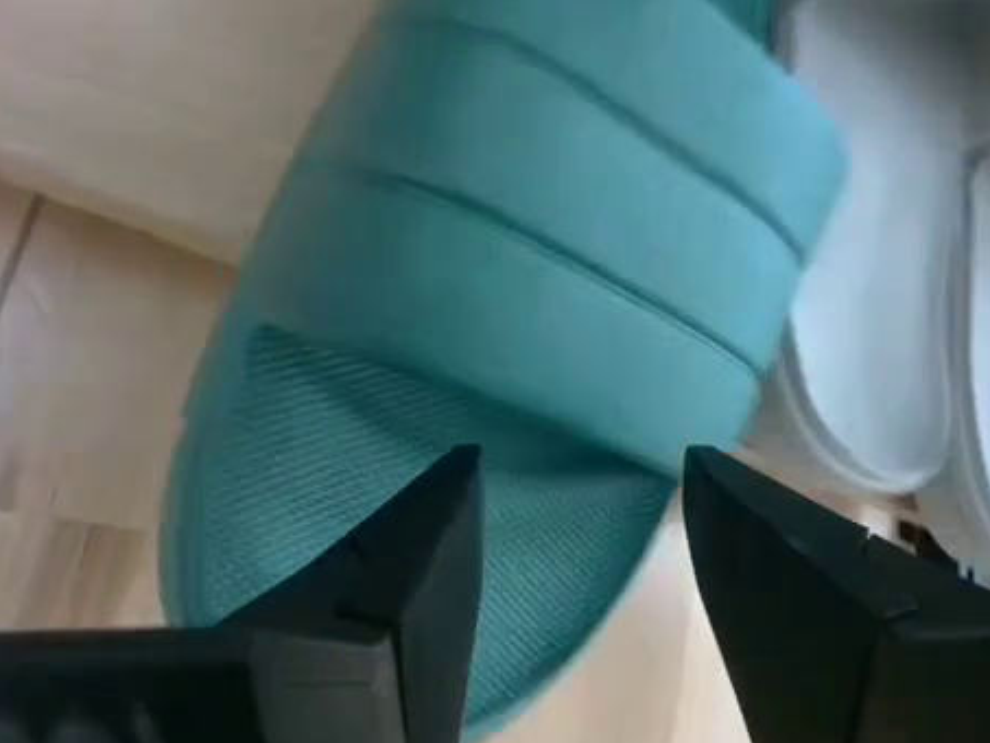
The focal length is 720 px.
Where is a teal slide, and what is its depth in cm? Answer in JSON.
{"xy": [560, 189], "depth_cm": 11.1}
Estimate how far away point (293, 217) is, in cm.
10.8
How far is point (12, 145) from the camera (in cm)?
11.9
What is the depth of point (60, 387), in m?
0.157
